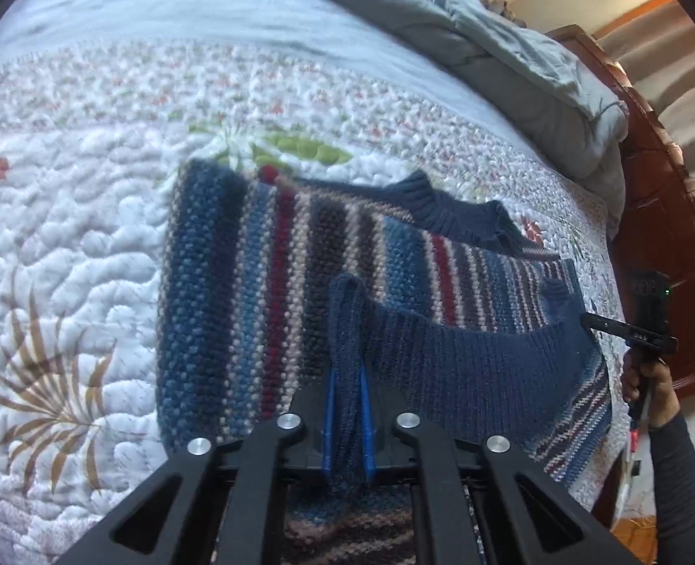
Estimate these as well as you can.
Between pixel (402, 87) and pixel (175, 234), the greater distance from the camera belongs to pixel (402, 87).
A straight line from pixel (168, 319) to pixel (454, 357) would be 15.1 cm long.
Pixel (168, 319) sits 10.3 cm from the camera.
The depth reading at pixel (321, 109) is 24.2 cm.
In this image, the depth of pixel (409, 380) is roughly 13.8 cm.
